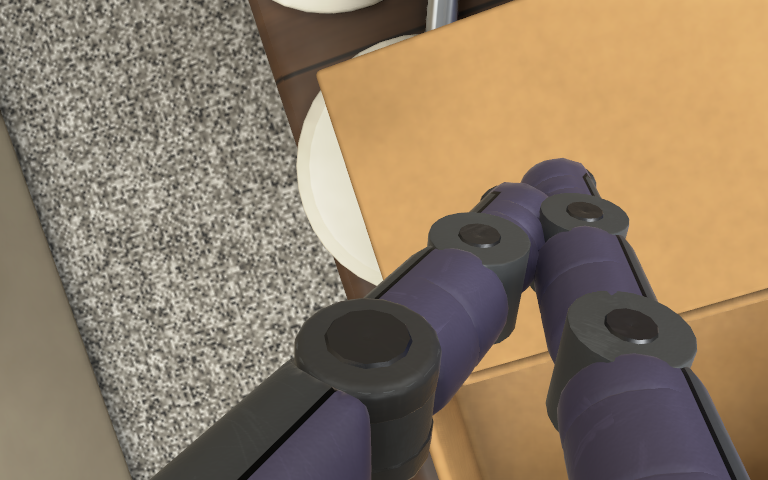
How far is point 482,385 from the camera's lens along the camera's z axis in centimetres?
35.3

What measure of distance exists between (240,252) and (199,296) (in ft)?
0.353

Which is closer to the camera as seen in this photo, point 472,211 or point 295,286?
point 472,211

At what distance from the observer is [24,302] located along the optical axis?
1030mm

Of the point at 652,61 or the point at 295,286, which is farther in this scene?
the point at 295,286

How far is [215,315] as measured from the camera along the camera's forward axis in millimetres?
1128

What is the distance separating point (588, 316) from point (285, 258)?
1032mm

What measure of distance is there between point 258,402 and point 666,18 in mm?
200

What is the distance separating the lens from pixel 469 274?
100mm

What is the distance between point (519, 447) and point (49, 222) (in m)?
1.040

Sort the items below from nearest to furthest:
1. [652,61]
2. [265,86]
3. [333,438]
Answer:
[333,438], [652,61], [265,86]

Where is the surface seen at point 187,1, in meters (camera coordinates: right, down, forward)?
(-0.327, -0.397, 1.082)

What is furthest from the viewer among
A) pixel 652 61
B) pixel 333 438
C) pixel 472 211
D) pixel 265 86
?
pixel 265 86

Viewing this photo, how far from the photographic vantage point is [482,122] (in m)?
0.225

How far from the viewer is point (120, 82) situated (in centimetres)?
110.7

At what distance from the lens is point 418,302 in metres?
0.092

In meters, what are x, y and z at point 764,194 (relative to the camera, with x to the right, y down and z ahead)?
(0.127, -0.015, 0.218)

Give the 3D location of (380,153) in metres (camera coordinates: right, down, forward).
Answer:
(-0.001, -0.031, 0.230)

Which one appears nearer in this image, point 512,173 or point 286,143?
point 512,173

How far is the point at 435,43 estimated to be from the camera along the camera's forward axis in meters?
0.224

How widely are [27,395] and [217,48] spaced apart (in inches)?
24.34

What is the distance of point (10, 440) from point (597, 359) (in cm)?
103.3

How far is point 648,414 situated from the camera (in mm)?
76
